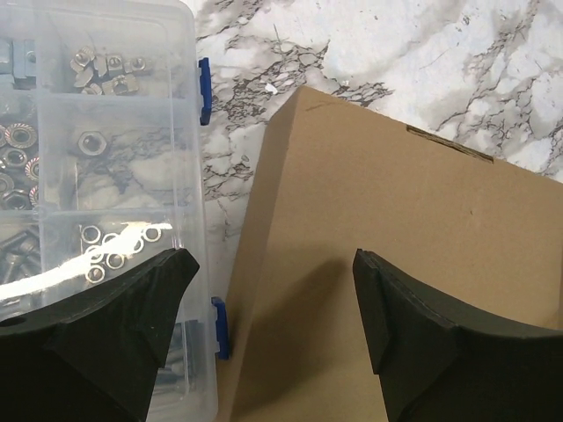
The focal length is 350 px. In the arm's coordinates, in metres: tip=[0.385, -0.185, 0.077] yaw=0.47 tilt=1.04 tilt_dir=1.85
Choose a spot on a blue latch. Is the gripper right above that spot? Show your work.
Blue latch: pixel (222, 325)
Where the gripper would land: (268, 258)
Offset right in the image ≈ -0.015 m
Offset up in the image ≈ -0.032 m
Image right, in the arm's axes = (cos(yaw), sin(yaw)) = (cos(0.47), sin(0.47)) = (0.892, 0.453)
Image up, in the arm's axes = (-sin(yaw), cos(yaw)) = (-0.453, 0.892)
Move = offset right × image right + offset up × image up = -0.015 × (0.892, 0.453) + (-0.032) × (-0.453, 0.892) = (0.001, -0.035) m
New position = tip + move = (0.385, -0.185) + (0.001, -0.035) = (0.386, -0.220) m
Length of the move = √(0.001² + (-0.035)²) = 0.035 m
Lined up (within 0.02 m)? 0.035 ≥ 0.02, so no
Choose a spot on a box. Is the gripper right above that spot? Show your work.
Box: pixel (112, 198)
Where the gripper would land: (268, 258)
Offset right in the image ≈ -0.072 m
Offset up in the image ≈ 0.033 m
Image right, in the arm's axes = (cos(yaw), sin(yaw)) = (cos(0.47), sin(0.47)) = (0.892, 0.453)
Image up, in the arm's axes = (-sin(yaw), cos(yaw)) = (-0.453, 0.892)
Move = offset right × image right + offset up × image up = -0.072 × (0.892, 0.453) + 0.033 × (-0.453, 0.892) = (-0.079, -0.003) m
New position = tip + move = (0.385, -0.185) + (-0.079, -0.003) = (0.306, -0.188) m
Length of the move = √((-0.079)² + (-0.003)²) = 0.079 m
Lined up (within 0.02 m)? 0.079 ≥ 0.02, so no
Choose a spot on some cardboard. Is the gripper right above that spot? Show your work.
Cardboard: pixel (350, 179)
Where the gripper would land: (268, 258)
Offset right in the image ≈ 0.039 m
Offset up in the image ≈ 0.037 m
Image right, in the arm's axes = (cos(yaw), sin(yaw)) = (cos(0.47), sin(0.47)) = (0.892, 0.453)
Image up, in the arm's axes = (-sin(yaw), cos(yaw)) = (-0.453, 0.892)
Move = offset right × image right + offset up × image up = 0.039 × (0.892, 0.453) + 0.037 × (-0.453, 0.892) = (0.018, 0.051) m
New position = tip + move = (0.385, -0.185) + (0.018, 0.051) = (0.403, -0.134) m
Length of the move = √(0.018² + 0.051²) = 0.054 m
Lined up (within 0.02 m)? 0.054 ≥ 0.02, so no
